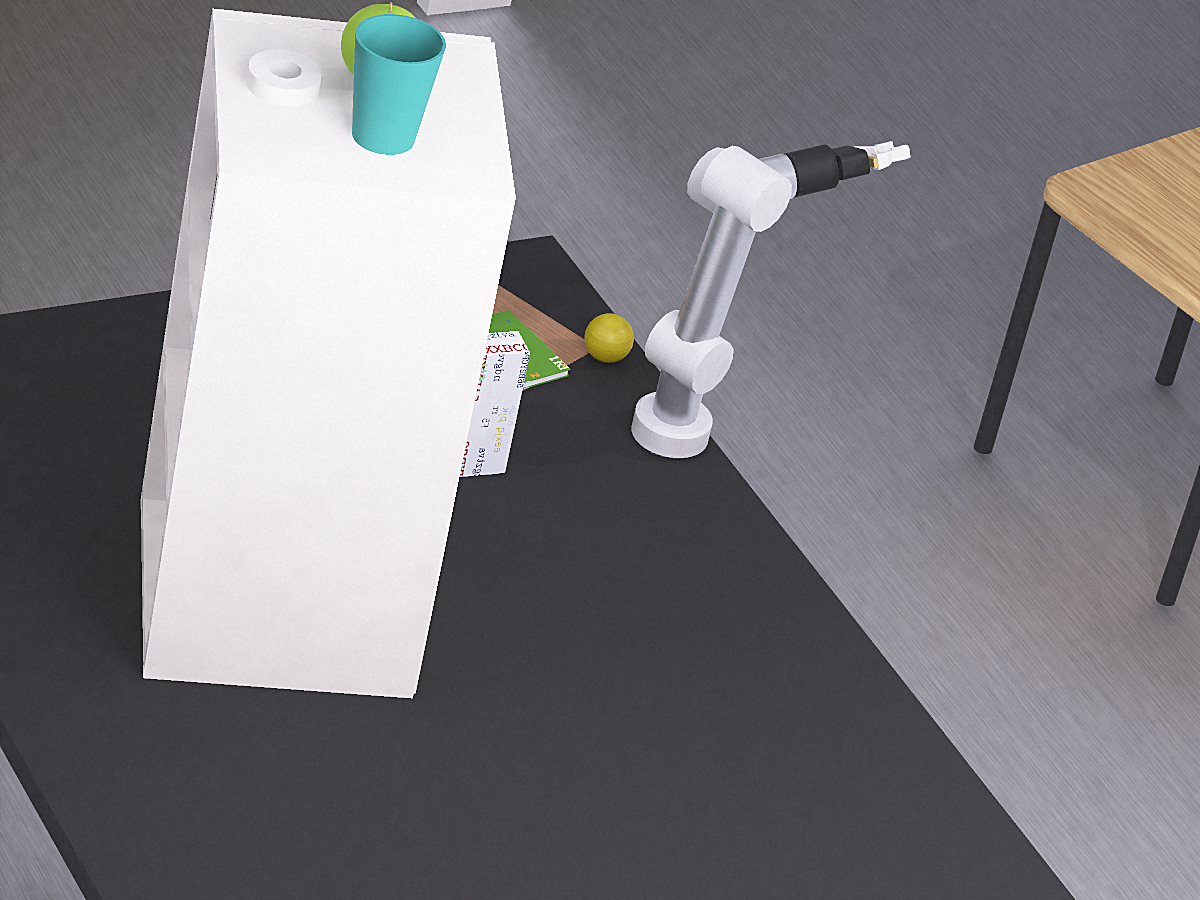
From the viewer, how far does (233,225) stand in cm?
404.4

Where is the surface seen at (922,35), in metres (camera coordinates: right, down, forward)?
(0.533, -0.685, 7.106)

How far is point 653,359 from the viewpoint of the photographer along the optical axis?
15.728 feet

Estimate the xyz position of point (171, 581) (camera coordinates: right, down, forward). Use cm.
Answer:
(-42.8, 13.1, 430.0)

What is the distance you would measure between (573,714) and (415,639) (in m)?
0.194

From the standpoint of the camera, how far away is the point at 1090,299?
656.3 cm

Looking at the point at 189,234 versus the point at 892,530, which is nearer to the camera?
the point at 189,234

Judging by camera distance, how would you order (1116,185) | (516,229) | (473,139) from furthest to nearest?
1. (516,229)
2. (1116,185)
3. (473,139)

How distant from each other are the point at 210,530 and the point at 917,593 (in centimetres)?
183.4

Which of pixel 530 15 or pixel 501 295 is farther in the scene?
pixel 530 15

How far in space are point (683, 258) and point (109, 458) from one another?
1940 millimetres

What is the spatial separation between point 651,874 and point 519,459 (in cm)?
66.8

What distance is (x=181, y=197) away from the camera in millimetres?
6343

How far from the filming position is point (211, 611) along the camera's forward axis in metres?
4.328

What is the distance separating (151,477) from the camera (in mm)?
4562

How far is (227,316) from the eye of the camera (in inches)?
161.71

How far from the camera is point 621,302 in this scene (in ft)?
20.771
